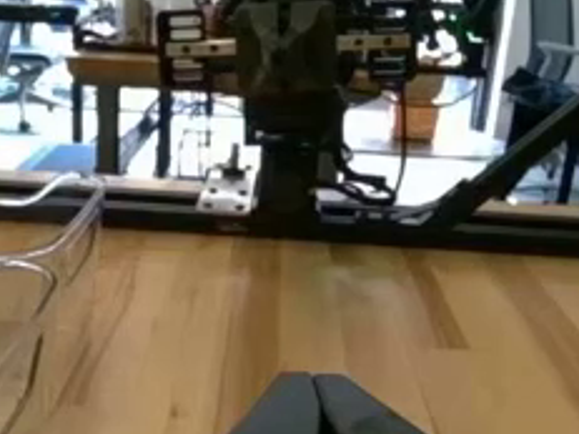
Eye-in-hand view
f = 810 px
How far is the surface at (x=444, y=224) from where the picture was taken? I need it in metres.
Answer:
0.691
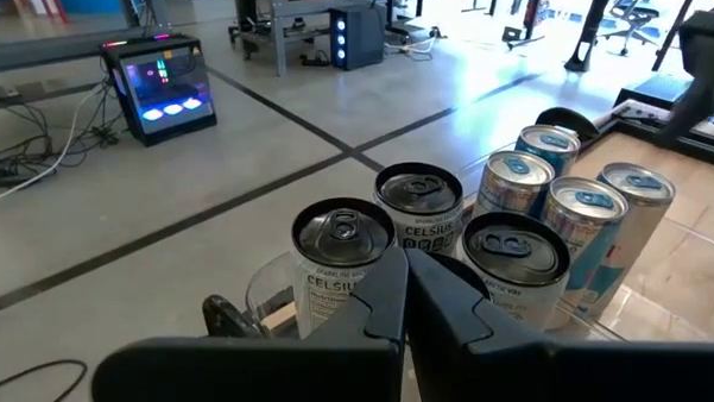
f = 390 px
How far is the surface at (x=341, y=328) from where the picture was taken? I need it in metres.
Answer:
0.063
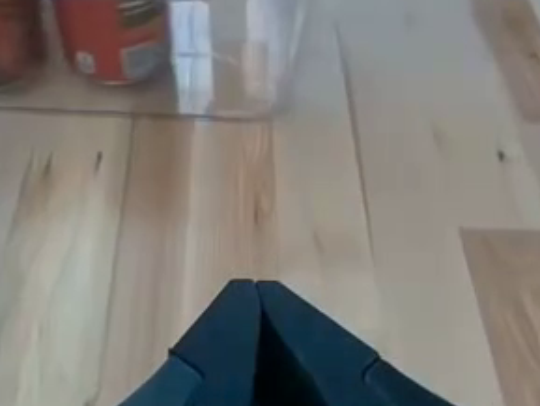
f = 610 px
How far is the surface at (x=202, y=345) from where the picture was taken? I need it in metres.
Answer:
0.078
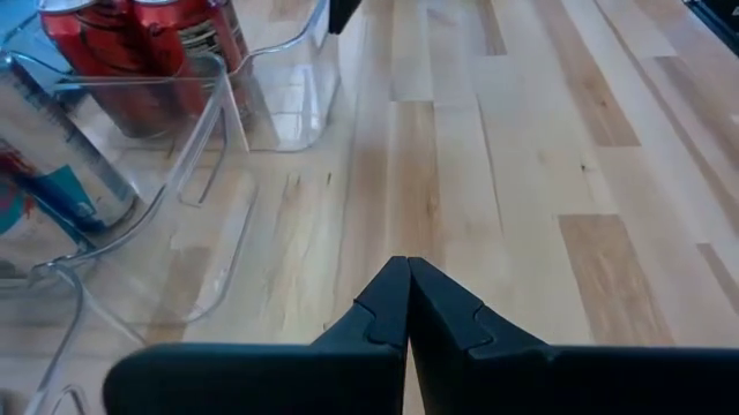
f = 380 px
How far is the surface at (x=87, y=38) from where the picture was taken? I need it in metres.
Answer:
0.305
